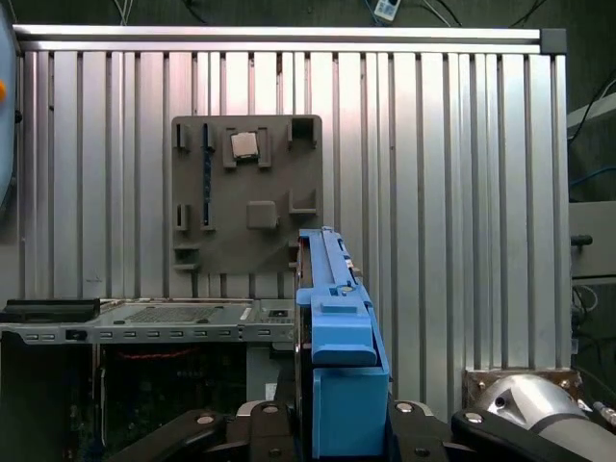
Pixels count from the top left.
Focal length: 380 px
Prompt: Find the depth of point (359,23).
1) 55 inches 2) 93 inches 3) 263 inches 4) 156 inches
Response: 1

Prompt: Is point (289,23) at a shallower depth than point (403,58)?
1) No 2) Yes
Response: 1

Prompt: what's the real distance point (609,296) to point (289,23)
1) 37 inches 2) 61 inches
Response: 2

